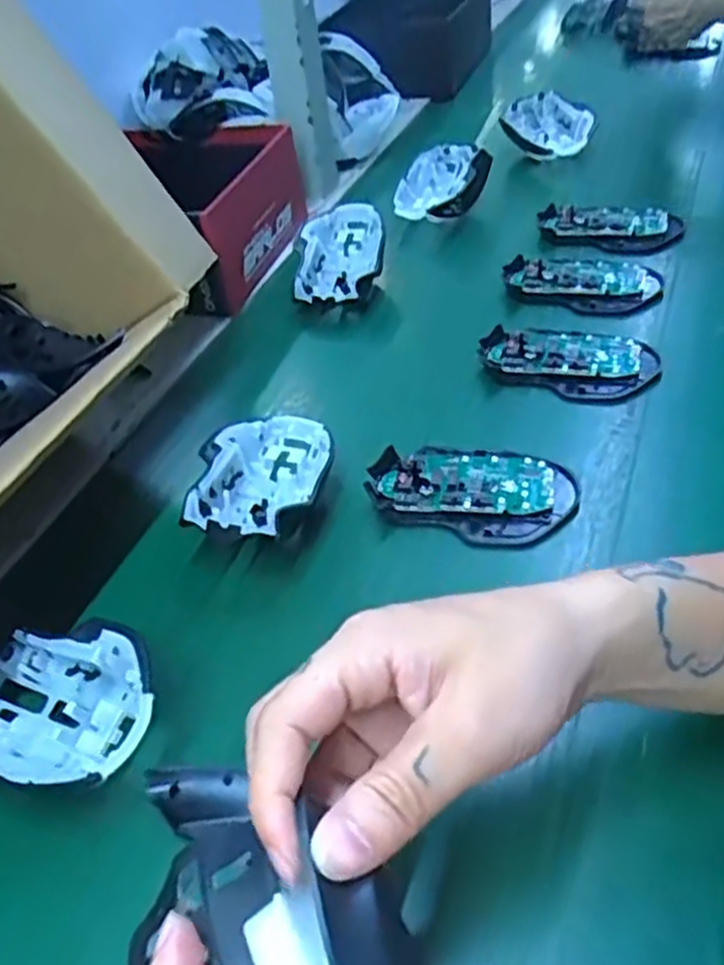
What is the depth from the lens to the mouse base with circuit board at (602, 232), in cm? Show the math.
Edge pixels: (538, 227), (684, 232)
Physical size across the view ≈ 12.4 cm
Size in pixels = √((684 − 538)² + (232 − 227)²) = 146 px
Focal length ≈ 770 px
Distance = focal length × physical size / size in pixels = 770 × 12.4 / 146 = 65.4 cm
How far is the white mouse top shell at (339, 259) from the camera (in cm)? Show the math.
Edge pixels: (339, 205), (339, 305)
Physical size across the view ≈ 8.3 cm
Size in pixels = 305 − 205 = 100 px
Distance = focal length × physical size / size in pixels = 770 × 8.3 / 100 = 63.9 cm
